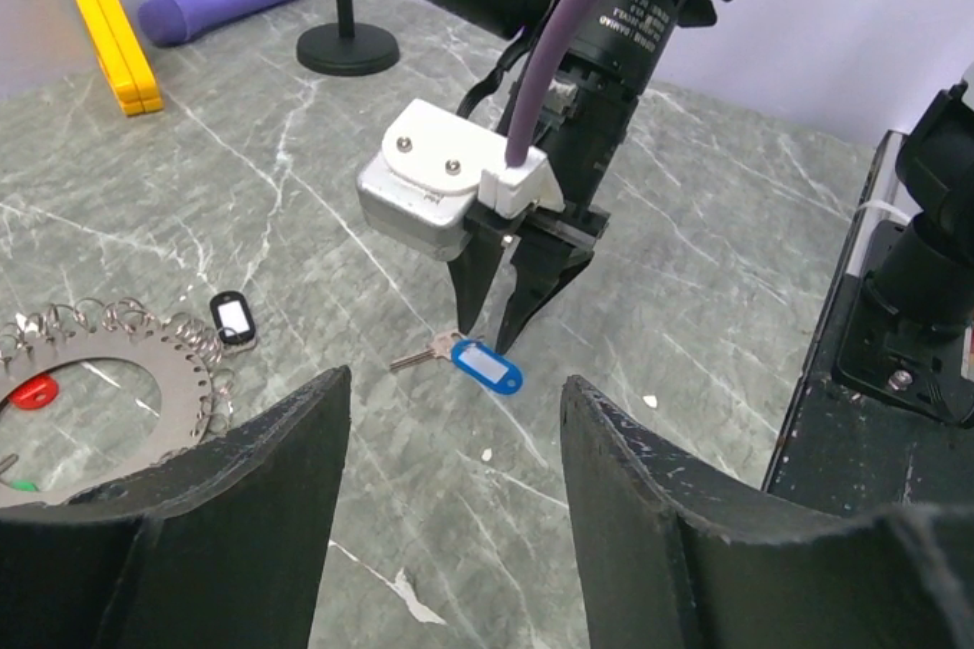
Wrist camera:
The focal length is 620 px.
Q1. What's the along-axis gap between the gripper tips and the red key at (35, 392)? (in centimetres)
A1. ~9.9 centimetres

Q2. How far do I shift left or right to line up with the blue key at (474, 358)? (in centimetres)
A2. right 0.2 centimetres

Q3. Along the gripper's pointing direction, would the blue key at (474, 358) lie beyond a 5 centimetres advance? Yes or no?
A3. yes

